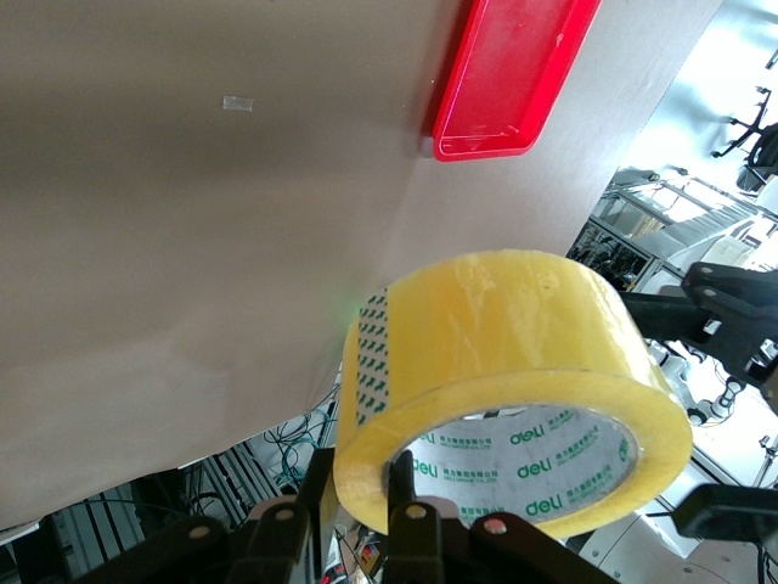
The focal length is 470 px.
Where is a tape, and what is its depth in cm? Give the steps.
Position in the image: (525, 335)
Opposite edges: (341, 388), (674, 398)
Span in the image = sqrt((674 - 341)^2 + (398 - 388)^2) = 333 px
True span: about 8.9 cm
Depth = focal length * true span / span in the image = 470 * 8.9 / 333 = 12.6 cm
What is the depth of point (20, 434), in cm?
55.6
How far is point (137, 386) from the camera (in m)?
0.63
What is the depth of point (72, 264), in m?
0.47
